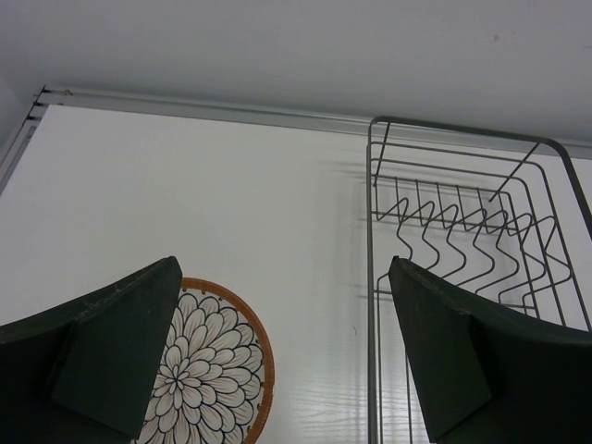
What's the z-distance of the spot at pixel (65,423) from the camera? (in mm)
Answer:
76 millimeters
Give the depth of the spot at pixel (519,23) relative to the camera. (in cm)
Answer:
49 centimeters
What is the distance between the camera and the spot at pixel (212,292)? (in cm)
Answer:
40 centimeters
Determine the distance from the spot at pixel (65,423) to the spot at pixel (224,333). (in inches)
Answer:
13 inches
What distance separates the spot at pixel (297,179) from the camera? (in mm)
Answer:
515 millimeters
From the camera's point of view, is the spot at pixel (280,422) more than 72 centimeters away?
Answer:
No
